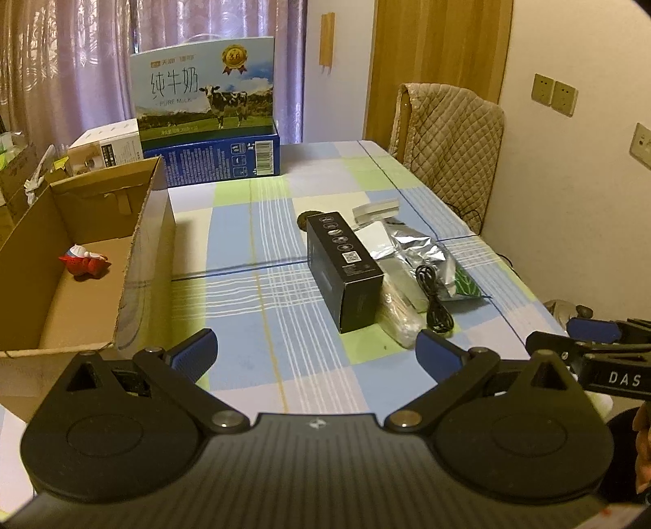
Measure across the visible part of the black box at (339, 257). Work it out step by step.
Actual size ~ 15.0 cm
Endpoints: (319, 213), (371, 325)
Size in pixels = sqrt((371 - 319)**2 + (325 - 213)**2) = 123 px
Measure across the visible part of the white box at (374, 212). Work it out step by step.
Actual size ~ 7.6 cm
Endpoints: (354, 218), (399, 205)
Size in pixels = sqrt((399 - 354)**2 + (218 - 205)**2) = 47 px
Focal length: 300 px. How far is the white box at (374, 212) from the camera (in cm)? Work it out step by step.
Distance from the camera = focal length * actual size / size in pixels = 300 * 7.6 / 47 = 48.5 cm
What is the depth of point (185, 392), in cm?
6.8
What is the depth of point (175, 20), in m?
1.006
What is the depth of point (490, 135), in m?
0.836
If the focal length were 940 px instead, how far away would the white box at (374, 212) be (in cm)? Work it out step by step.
Distance from the camera = focal length * actual size / size in pixels = 940 * 7.6 / 47 = 152.0 cm
